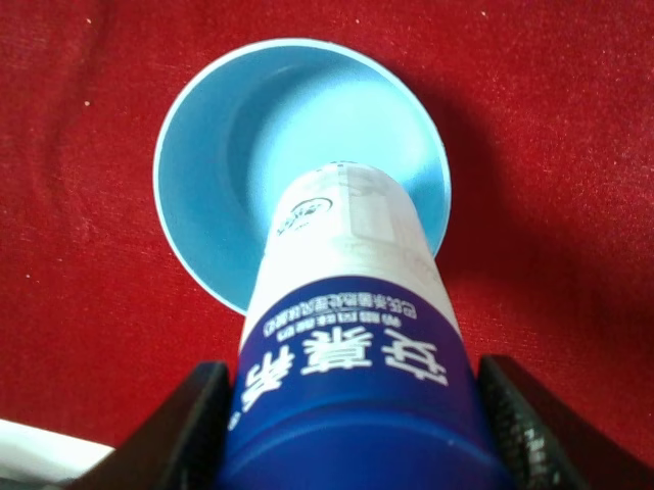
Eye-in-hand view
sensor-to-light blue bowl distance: 277 millimeters
